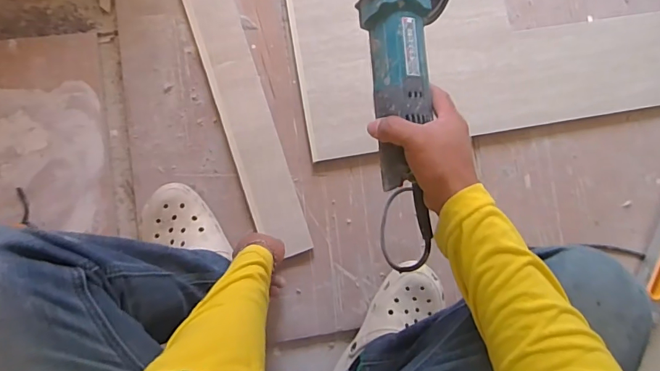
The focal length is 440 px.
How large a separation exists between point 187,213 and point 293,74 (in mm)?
293

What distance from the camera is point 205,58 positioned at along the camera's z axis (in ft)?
2.453

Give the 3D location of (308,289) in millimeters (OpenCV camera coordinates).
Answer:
(-35, 175, 764)

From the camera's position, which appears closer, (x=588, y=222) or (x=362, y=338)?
(x=362, y=338)

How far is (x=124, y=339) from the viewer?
385 mm

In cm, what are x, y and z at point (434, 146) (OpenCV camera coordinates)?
(9.7, -3.7, 40.3)

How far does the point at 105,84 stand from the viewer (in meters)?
0.755

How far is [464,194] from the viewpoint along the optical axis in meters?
0.394

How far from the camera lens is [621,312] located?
0.395 meters

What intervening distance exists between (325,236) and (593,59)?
0.595m

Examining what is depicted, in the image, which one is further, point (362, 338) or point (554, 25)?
point (554, 25)

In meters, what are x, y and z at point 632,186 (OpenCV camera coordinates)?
(0.568, 0.000, 0.811)

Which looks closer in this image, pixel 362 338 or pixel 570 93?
pixel 362 338

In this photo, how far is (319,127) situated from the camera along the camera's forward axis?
759 mm

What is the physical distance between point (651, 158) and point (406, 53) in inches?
25.51

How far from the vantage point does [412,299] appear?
725mm

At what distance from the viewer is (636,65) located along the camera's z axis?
31.82 inches

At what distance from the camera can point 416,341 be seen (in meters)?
0.586

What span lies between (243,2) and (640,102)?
0.762 m

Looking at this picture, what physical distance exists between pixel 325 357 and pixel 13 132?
0.638 m

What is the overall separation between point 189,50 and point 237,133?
0.169 meters
